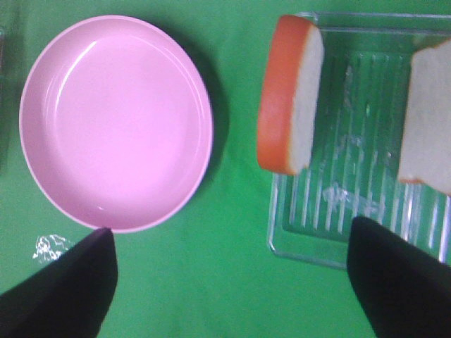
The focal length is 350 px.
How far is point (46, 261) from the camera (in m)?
0.413
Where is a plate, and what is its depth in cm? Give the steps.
Position in the image: (116, 123)
Opposite edges: (116, 15), (116, 232)
Span in pixels = 232 - 15 = 217 px
Physical span ≈ 21.2 cm
Distance = focal length * physical span / span in pixels = 350 * 21.2 / 217 = 34.2 cm
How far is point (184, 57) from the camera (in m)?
0.333
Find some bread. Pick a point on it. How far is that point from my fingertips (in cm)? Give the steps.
Where the fingertips would meet: at (226, 248), depth ≈ 12.0 cm
Bread: at (287, 110), depth ≈ 21.8 cm
Forward = object depth - fingertip depth = 21.8 - 12.0 = 9.8 cm
Right of the fingertips ≈ 3.8 cm
Down from the fingertips ≈ -6.0 cm
Straight-line distance = sqrt(forward^2 + right^2 + down^2) = sqrt(9.8^2 + 3.8^2 + (-6.0)^2) = 12.1 cm
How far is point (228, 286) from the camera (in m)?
0.364
